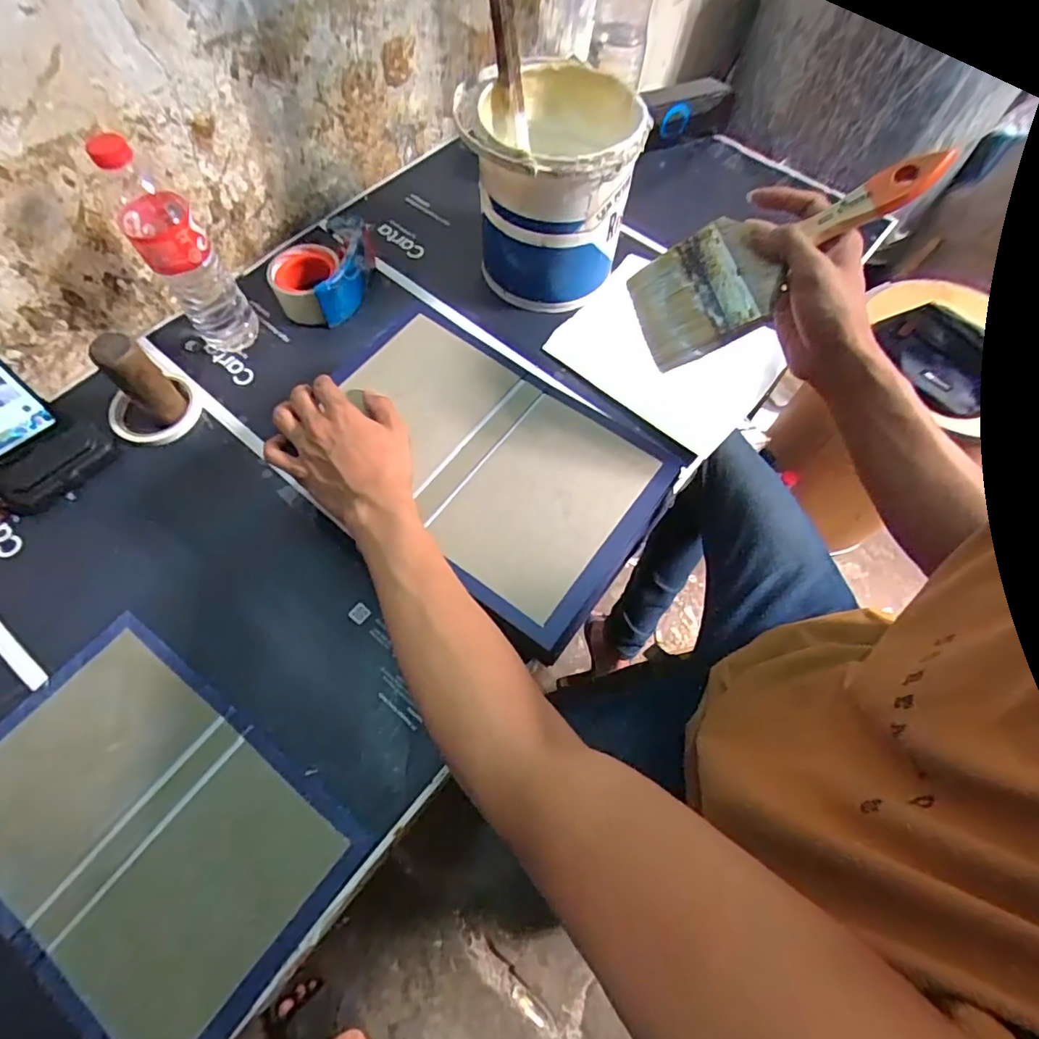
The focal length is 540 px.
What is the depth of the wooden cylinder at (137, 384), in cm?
55.9
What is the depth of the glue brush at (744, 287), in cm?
39.9
